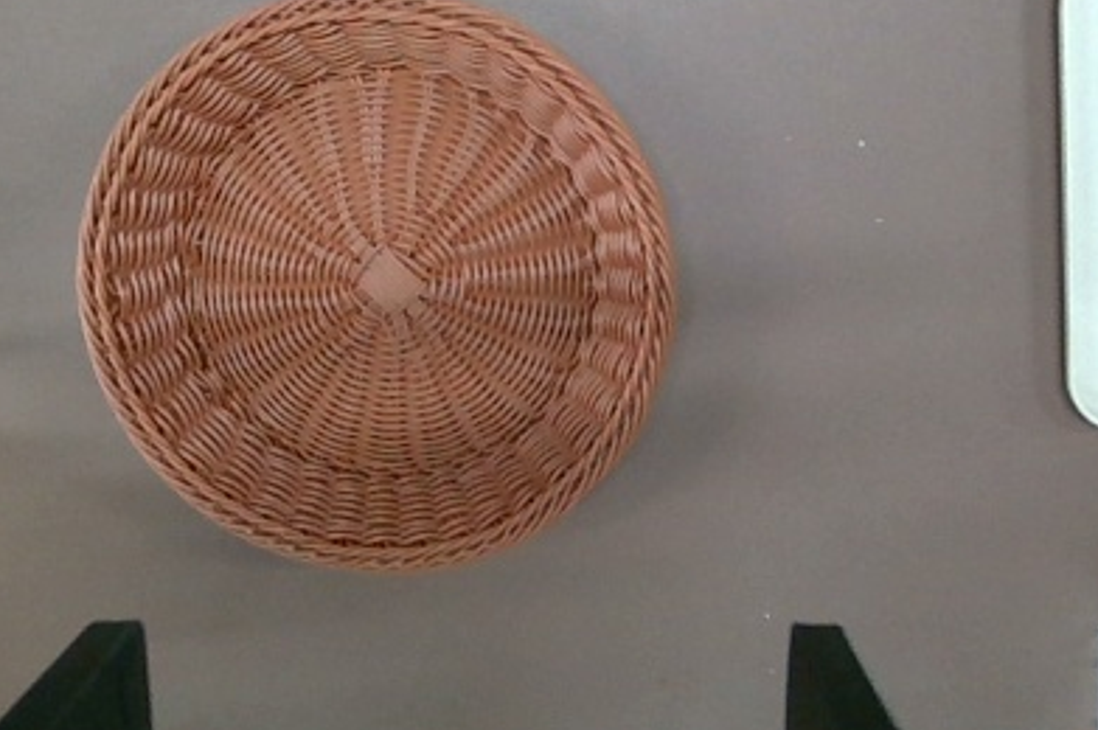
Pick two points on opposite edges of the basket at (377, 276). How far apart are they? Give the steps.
True span ≈ 29.0 cm
Edges: (80, 279), (672, 279)
Apparent span = 672 - 80 = 592 px
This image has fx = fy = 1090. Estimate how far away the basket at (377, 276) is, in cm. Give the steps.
Depth = focal length × true span / apparent span = 1090 × 29.0 / 592 = 53.4 cm
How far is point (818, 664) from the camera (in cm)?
13.3
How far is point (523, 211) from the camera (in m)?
0.570
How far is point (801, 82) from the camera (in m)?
0.571
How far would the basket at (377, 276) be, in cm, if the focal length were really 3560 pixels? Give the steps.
Depth = focal length × true span / apparent span = 3560 × 29.0 / 592 = 174.4 cm
